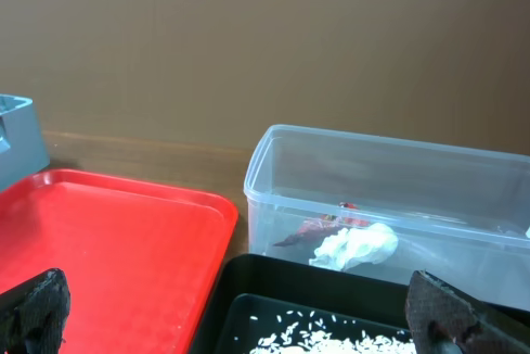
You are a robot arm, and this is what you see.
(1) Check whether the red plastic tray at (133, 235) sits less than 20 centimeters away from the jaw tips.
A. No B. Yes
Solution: A.
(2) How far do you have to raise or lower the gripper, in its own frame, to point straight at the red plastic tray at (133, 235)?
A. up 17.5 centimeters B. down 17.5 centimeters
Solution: B.
